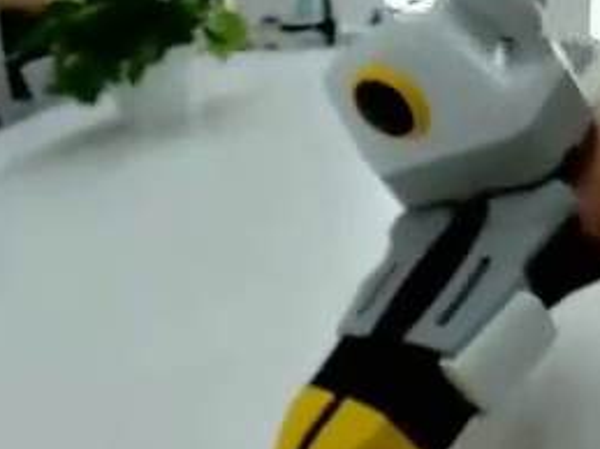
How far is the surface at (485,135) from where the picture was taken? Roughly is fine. Depth: 14 cm.
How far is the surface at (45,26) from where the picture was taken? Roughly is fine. Depth: 63 cm.
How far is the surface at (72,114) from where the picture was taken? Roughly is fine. Depth: 102 cm.
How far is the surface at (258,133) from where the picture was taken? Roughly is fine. Depth: 67 cm.
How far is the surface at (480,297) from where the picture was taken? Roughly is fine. Depth: 13 cm.
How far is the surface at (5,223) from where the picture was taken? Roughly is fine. Depth: 47 cm.
